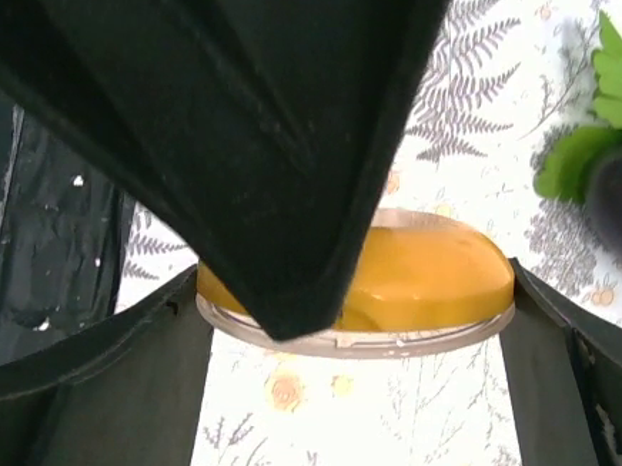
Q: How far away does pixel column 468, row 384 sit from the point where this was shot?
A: 37.7cm
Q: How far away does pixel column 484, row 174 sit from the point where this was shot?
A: 36.9cm
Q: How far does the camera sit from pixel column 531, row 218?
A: 37.2cm
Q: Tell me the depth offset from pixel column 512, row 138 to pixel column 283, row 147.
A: -29.6cm
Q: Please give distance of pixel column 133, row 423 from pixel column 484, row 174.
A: 31.9cm
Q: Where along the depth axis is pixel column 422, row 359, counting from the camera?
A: 37.5cm
